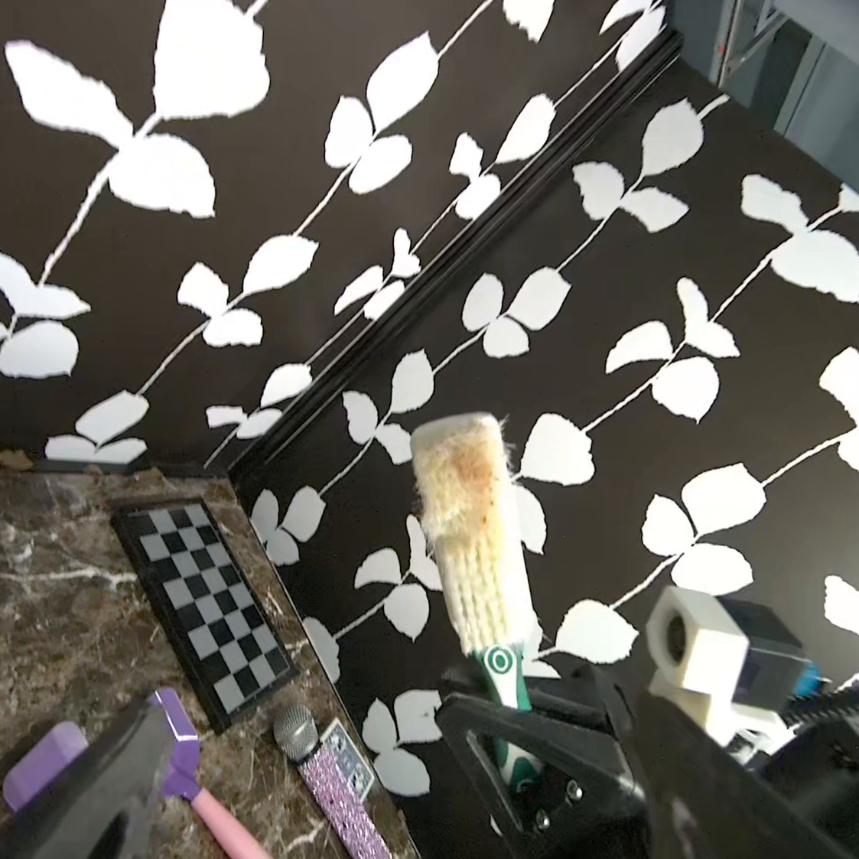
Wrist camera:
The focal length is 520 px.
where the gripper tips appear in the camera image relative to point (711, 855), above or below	above
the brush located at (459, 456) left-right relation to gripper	right
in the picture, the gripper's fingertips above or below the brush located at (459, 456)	below
